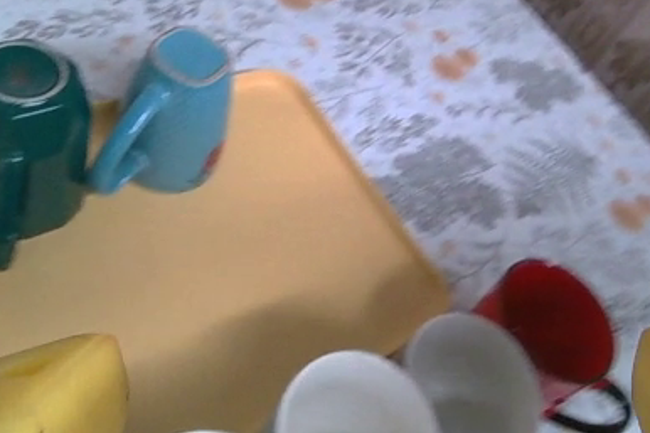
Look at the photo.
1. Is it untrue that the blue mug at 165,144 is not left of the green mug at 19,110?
no
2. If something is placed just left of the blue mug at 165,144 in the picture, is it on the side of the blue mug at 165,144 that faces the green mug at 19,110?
yes
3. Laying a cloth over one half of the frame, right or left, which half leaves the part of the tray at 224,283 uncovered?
right
